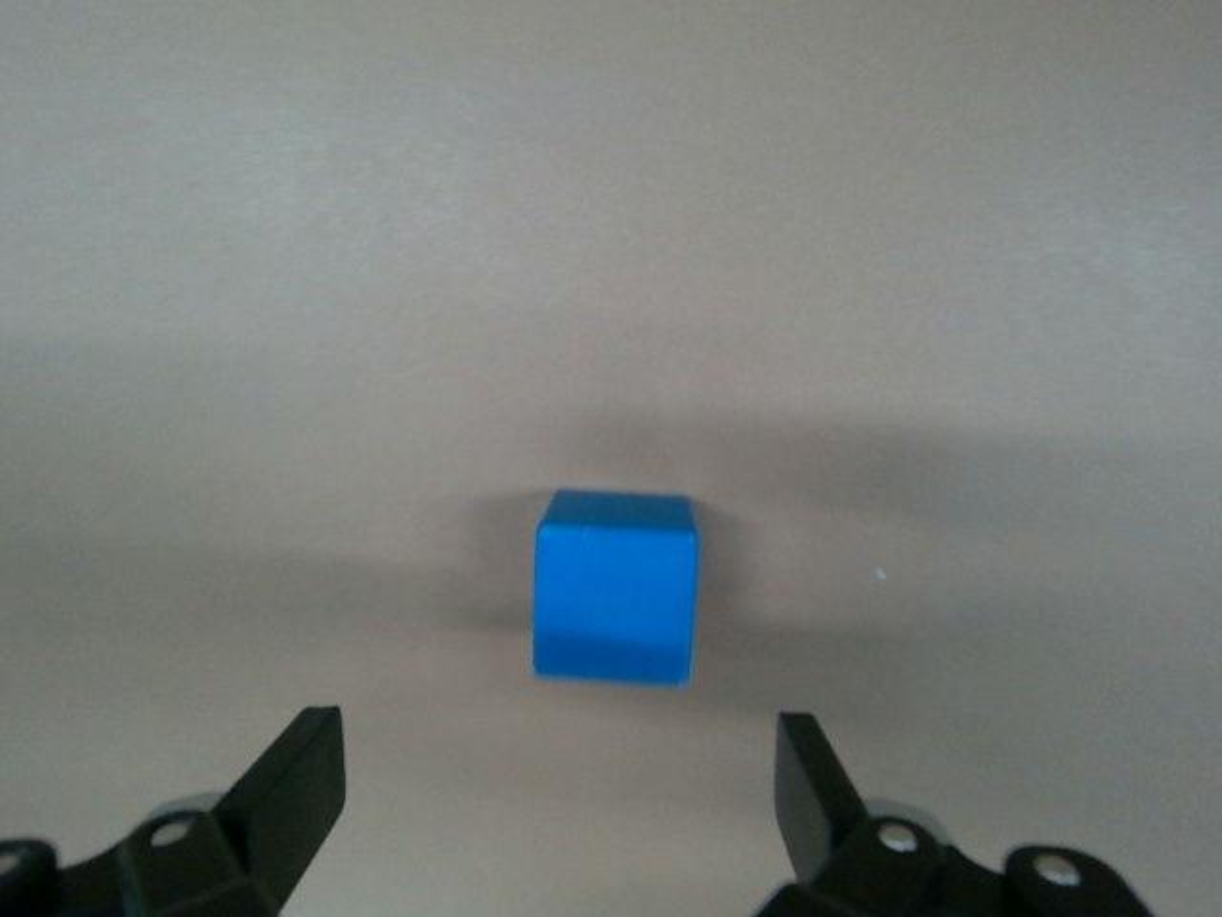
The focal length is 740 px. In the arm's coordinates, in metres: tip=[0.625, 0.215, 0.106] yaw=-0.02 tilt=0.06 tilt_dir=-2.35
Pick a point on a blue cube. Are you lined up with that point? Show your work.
Blue cube: pixel (615, 612)
Going straight down, the gripper lands at: (586, 626)
Error right in the picture ≈ 0.009 m
Error up in the picture ≈ 0.004 m
Picture right, in the arm's axes = (cos(yaw), sin(yaw)) = (cos(-0.02), sin(-0.02)) = (1.000, -0.020)
Picture up, in the arm's axes = (-sin(yaw), cos(yaw)) = (0.020, 1.000)
Move = error right · picture right + error up · picture up = 0.009 · (1.000, -0.020) + 0.004 · (0.020, 1.000) = (0.009, 0.004) m
Goal = tip + move = (0.625, 0.215) + (0.009, 0.004) = (0.634, 0.219) m
Distance to move = √(0.009² + 0.004²) = 0.010 m
Lined up (within 0.02 m)? 0.010 < 0.02, so yes
